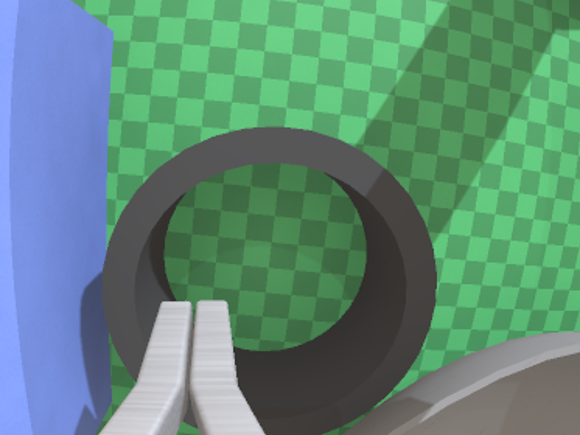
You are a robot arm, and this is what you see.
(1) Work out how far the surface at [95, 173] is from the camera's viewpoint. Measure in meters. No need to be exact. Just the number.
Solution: 0.15
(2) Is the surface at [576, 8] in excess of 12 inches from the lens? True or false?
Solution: False.
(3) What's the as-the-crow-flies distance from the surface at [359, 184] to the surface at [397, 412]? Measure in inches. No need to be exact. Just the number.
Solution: 3
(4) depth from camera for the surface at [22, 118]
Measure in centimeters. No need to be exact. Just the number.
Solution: 9
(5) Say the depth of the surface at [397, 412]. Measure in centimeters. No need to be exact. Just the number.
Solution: 13
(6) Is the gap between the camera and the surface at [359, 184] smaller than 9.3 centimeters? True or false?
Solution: False.
